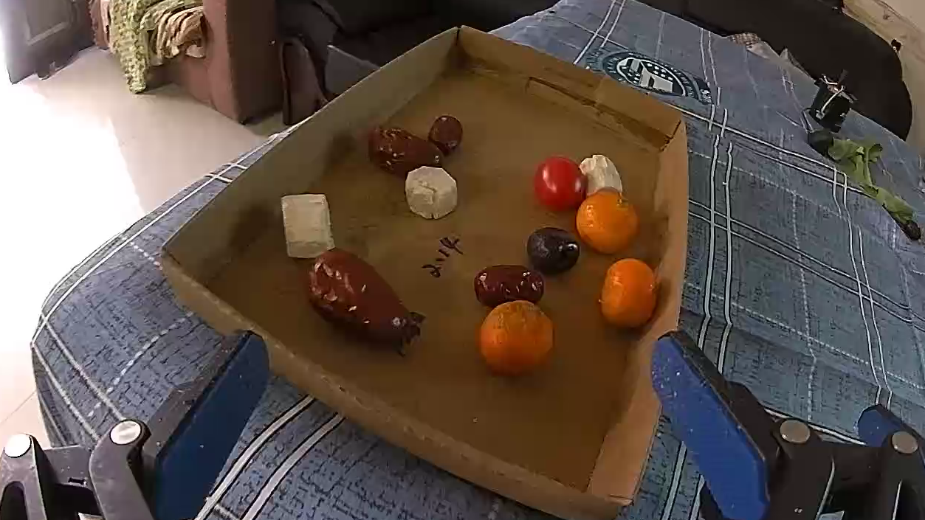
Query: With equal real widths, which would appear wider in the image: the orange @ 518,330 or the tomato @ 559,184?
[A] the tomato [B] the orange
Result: [B]
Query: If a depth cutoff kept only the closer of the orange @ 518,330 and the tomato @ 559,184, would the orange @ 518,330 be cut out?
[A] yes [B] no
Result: [B]
